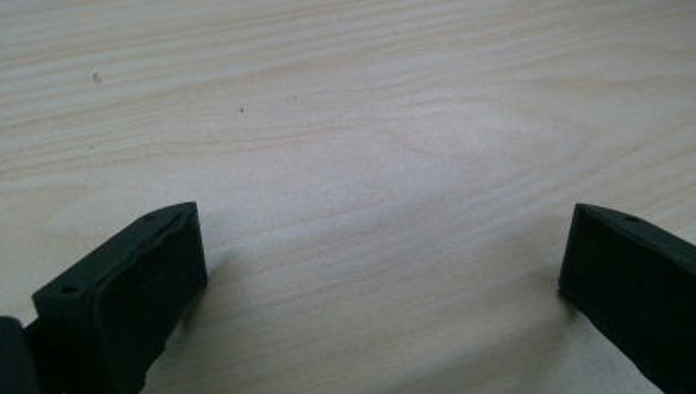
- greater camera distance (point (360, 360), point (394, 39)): point (394, 39)
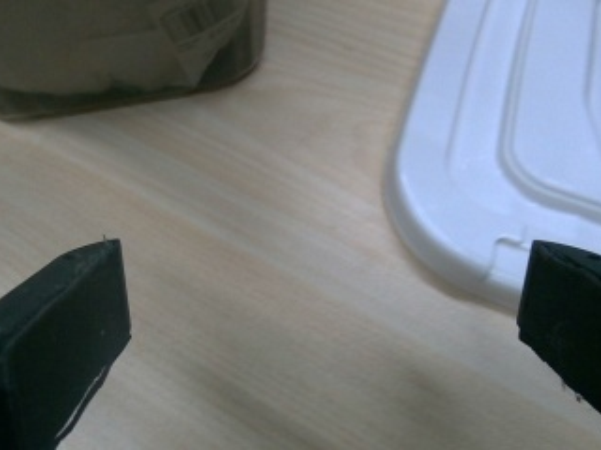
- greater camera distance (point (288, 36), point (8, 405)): point (288, 36)
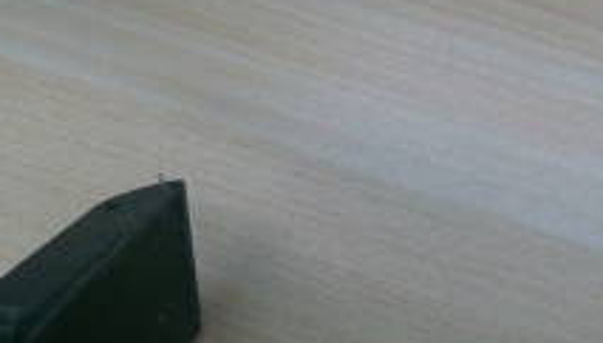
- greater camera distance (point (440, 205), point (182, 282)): point (440, 205)
